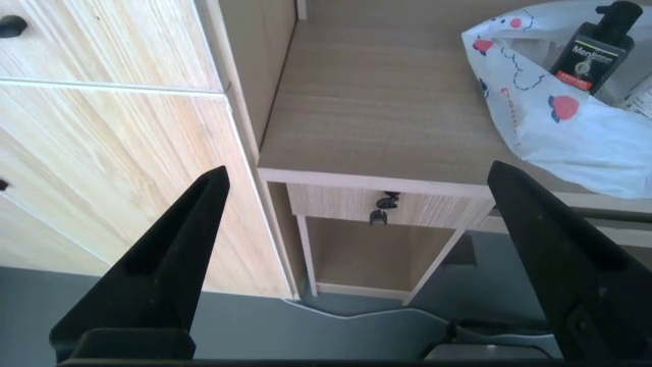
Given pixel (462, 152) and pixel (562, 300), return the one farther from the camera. pixel (462, 152)
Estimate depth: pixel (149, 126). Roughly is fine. 37 cm
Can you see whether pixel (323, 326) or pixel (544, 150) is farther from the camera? pixel (323, 326)
